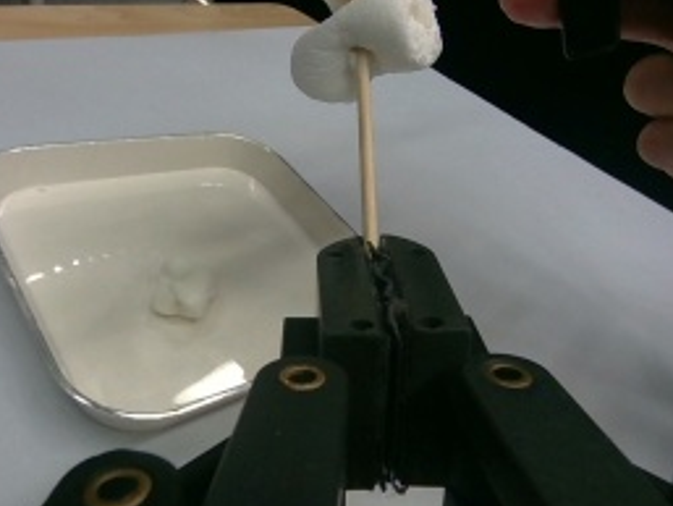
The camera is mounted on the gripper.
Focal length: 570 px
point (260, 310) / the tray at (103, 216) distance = 86 mm
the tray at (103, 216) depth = 256 mm
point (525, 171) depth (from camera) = 458 mm
